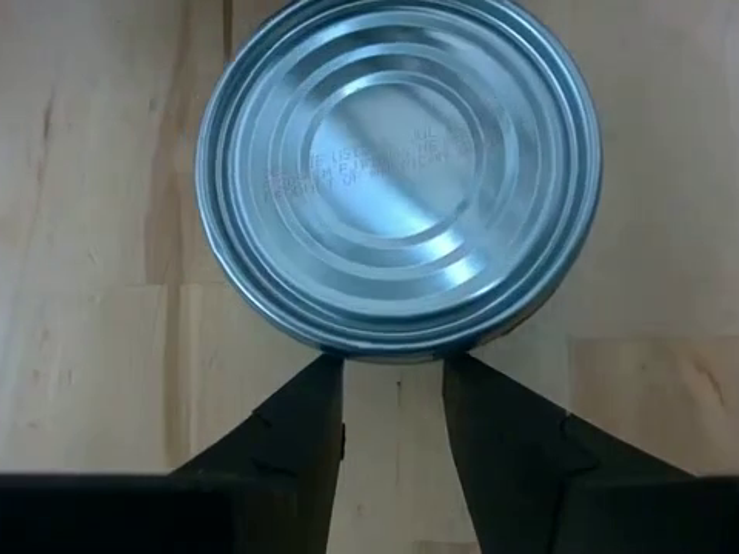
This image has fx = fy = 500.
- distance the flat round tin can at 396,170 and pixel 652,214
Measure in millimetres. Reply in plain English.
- roughly 72 mm
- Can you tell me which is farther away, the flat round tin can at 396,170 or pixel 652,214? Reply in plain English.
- That would be pixel 652,214.
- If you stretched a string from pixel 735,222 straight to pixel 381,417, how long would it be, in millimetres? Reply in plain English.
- My estimate is 100 mm.
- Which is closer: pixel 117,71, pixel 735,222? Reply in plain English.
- Pixel 735,222, I think.
